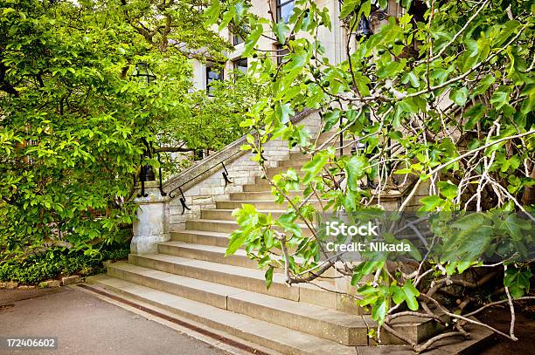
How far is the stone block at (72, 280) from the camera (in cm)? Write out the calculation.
Opposite edges: (61, 282), (81, 278)
Physical size ≈ 38.5 cm
Apparent size = √((81 − 61)² + (282 − 278)²) = 20 px
Focal length ≈ 390 px
Distance from the camera = focal length × physical size / apparent size = 390 × 38.5 / 20 = 750.8 cm
